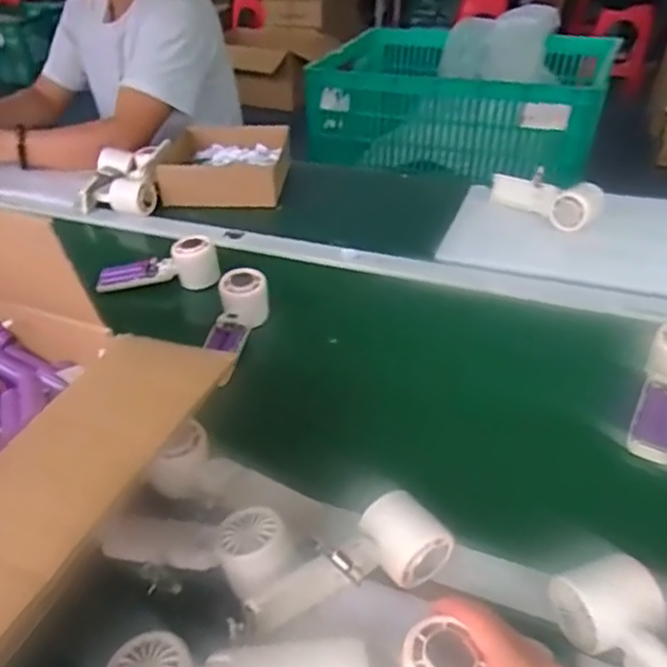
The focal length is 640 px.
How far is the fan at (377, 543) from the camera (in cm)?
47.1
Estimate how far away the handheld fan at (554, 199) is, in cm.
93.4
